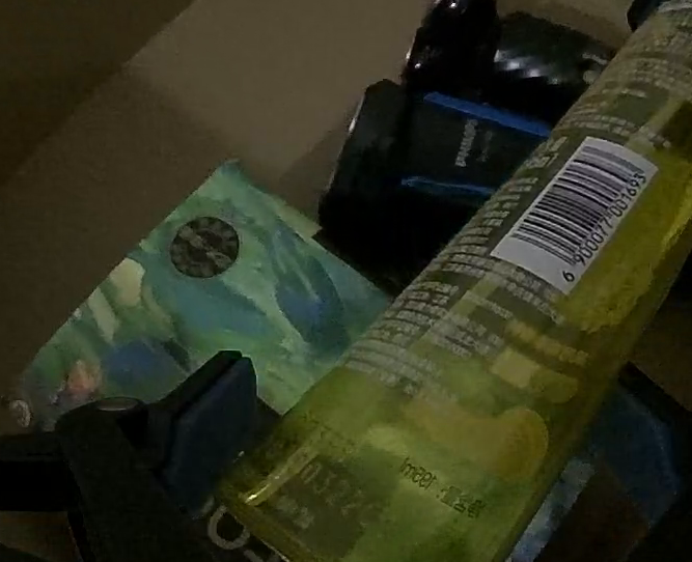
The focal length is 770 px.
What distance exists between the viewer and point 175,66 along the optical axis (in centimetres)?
32.3

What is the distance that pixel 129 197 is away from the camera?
298mm

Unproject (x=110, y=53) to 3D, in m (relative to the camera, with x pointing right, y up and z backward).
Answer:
(-0.105, 0.097, -0.318)

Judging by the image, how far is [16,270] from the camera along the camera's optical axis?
29.0 cm

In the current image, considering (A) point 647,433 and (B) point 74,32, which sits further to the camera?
(B) point 74,32

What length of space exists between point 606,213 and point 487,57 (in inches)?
5.21

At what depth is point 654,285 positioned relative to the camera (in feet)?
0.454

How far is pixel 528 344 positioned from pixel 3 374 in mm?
218

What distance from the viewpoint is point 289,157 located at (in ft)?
0.970

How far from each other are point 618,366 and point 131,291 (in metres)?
0.141

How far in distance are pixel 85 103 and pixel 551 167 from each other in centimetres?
24.0

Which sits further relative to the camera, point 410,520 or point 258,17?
point 258,17

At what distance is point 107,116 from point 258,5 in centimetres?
8.4

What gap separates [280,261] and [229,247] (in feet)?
0.052

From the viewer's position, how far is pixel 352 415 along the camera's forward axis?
0.399 ft

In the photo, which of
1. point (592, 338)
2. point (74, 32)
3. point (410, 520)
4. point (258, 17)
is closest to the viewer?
point (410, 520)

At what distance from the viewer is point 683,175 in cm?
14.6

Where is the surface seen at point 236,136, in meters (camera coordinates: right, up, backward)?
(-0.044, 0.057, -0.303)

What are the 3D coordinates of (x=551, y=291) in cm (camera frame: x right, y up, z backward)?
(3.5, -0.2, -12.9)

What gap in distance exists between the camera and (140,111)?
0.315 meters

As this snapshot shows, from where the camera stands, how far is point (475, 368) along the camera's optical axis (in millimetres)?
122

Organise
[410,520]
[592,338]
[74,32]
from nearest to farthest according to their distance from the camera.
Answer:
[410,520] → [592,338] → [74,32]

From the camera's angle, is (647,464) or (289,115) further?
(289,115)
